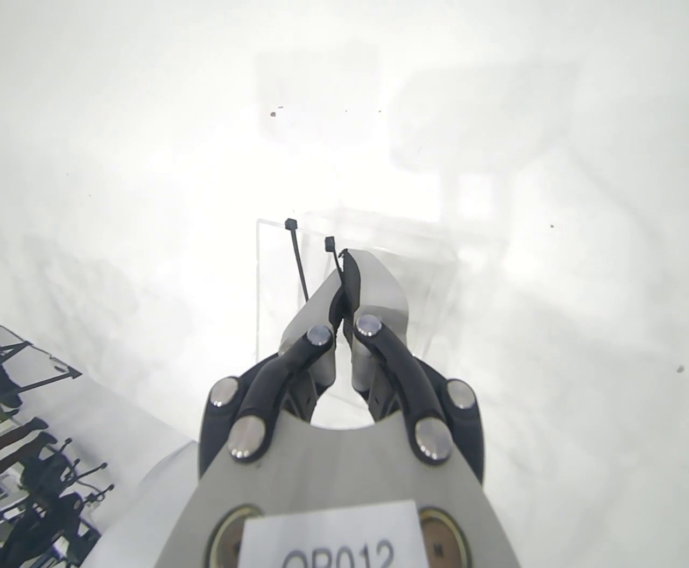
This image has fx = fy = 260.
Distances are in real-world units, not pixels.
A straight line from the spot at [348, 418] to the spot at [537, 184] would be 7.8 in long.
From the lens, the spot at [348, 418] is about 7.7 in away.
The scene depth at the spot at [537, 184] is 4.2 in.
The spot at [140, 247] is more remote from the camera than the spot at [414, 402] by 5.8 in.
